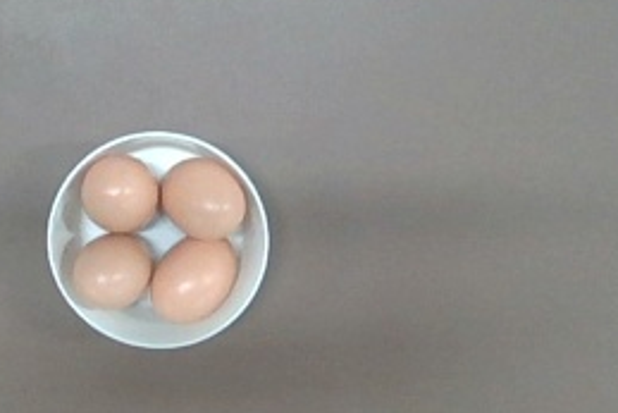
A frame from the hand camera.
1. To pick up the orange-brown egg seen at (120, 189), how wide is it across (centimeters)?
Probably around 4.0 cm.
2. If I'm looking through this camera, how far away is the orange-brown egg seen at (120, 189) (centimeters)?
The depth is 48.4 cm.
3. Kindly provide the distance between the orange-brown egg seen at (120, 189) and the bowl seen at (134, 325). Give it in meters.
About 0.080 m, straight-line.
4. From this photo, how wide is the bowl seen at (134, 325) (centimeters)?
That'd be about 12.0 cm.
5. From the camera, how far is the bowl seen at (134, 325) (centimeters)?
The bowl seen at (134, 325) sits about 51.5 cm away.
